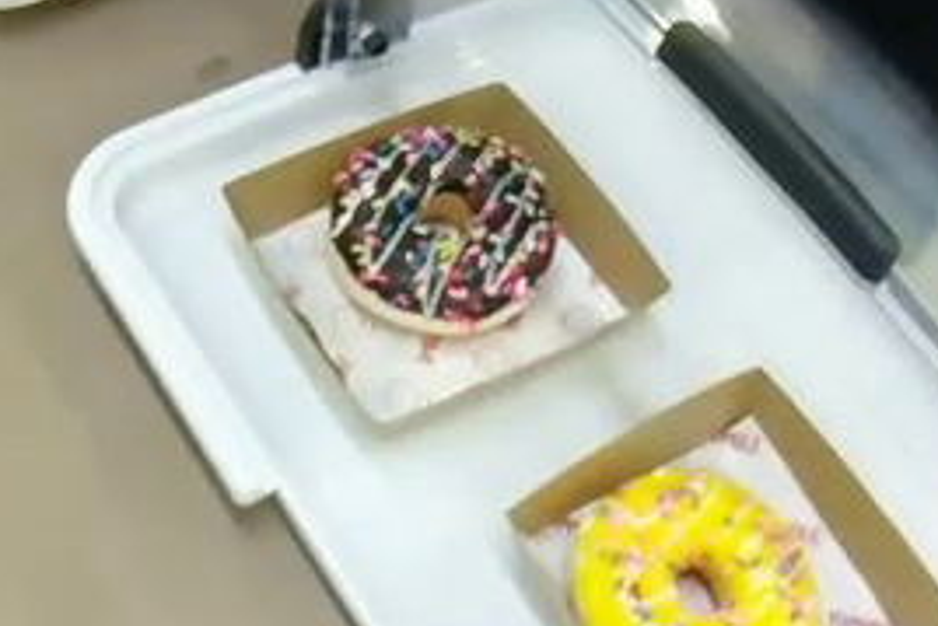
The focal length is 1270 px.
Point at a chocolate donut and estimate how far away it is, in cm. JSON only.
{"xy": [442, 215], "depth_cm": 51.8}
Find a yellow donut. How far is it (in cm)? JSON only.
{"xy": [677, 526], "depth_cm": 43.7}
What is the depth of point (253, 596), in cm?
46.1
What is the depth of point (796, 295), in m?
0.528
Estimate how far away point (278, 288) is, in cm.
50.8
